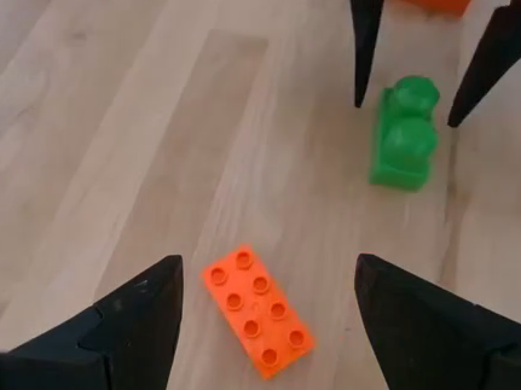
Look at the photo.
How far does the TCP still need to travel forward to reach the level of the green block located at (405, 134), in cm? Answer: 12.2
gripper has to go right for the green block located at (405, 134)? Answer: Yes
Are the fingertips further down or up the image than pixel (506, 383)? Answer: Up
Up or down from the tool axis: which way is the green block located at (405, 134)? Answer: up
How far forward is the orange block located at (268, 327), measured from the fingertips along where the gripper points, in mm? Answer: 65
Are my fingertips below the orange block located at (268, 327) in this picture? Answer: No
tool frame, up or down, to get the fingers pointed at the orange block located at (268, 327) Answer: down
